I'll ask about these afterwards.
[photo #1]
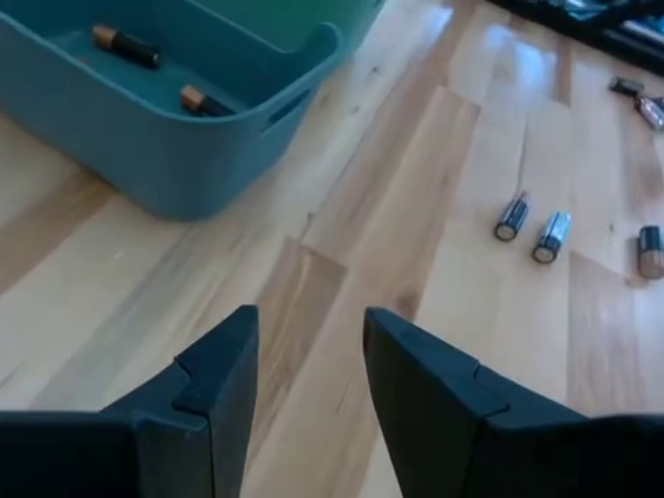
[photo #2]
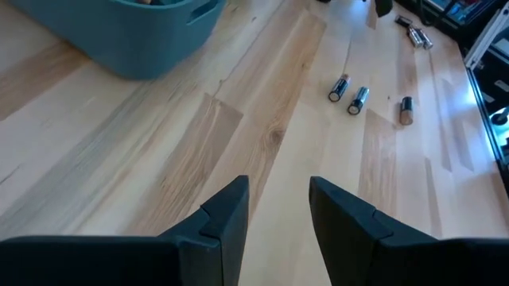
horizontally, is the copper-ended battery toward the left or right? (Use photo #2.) right
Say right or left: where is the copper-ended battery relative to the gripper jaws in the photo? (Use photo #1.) left
